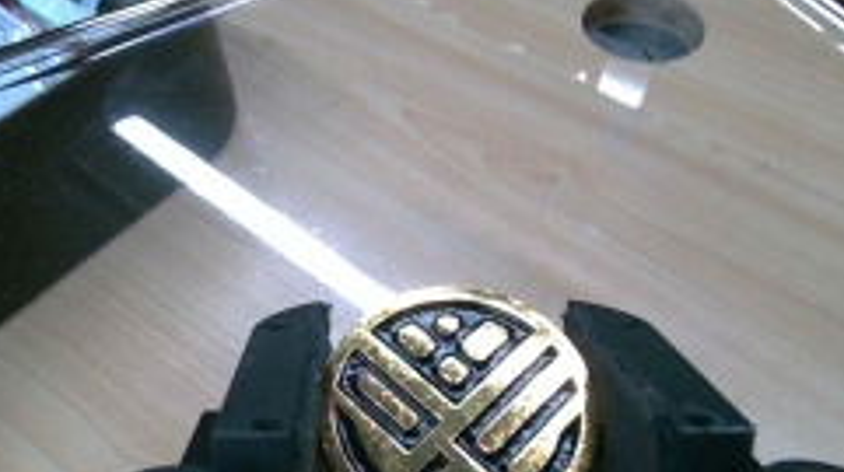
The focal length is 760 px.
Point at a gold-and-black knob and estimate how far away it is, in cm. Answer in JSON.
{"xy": [464, 421], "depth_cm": 8.3}
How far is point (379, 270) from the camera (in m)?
0.25
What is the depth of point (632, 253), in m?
0.25
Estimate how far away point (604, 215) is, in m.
0.26
